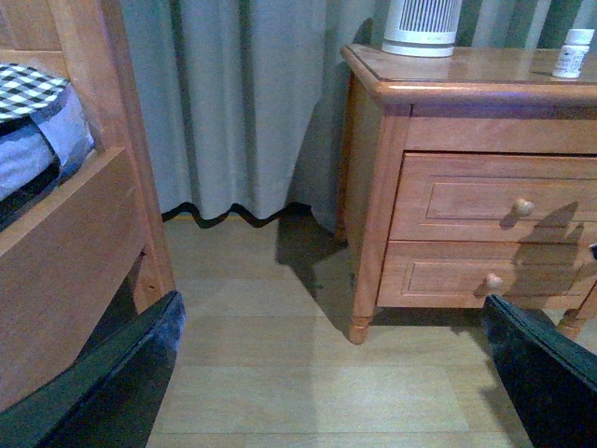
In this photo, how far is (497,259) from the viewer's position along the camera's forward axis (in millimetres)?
601

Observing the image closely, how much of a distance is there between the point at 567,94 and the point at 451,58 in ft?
0.790

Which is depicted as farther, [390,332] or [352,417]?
[390,332]

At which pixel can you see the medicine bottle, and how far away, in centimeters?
(571, 52), 50.0 centimeters

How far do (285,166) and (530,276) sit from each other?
0.614 meters

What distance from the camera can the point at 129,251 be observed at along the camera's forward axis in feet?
1.625

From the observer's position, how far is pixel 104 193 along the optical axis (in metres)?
0.426

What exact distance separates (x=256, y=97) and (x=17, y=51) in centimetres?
49.2

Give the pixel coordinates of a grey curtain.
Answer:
[234, 104]

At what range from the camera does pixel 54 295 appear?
33.0 centimetres

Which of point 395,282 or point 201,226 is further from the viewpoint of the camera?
point 201,226

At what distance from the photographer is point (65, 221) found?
0.346 metres

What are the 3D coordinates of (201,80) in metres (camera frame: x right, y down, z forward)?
(-0.220, -0.337, 0.840)

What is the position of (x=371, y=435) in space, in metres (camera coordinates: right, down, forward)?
(0.114, 0.319, 0.574)

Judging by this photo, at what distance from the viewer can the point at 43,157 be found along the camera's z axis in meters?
0.355

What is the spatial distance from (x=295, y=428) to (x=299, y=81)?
2.384 ft

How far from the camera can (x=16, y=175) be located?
329mm

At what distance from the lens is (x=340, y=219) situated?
96.9 cm

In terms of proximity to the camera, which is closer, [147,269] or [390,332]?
[147,269]
